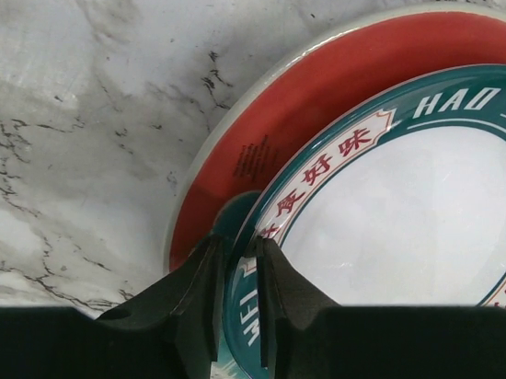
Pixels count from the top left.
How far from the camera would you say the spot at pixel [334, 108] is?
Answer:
13.6cm
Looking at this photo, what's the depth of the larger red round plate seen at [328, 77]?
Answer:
12.7cm
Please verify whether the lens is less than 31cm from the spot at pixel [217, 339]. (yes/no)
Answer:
Yes
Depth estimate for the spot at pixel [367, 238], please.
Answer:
18.1cm
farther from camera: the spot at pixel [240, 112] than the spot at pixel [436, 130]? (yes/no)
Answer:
No
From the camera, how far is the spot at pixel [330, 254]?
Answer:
18.1cm
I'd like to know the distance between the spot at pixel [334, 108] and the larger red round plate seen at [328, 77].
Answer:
1.4cm
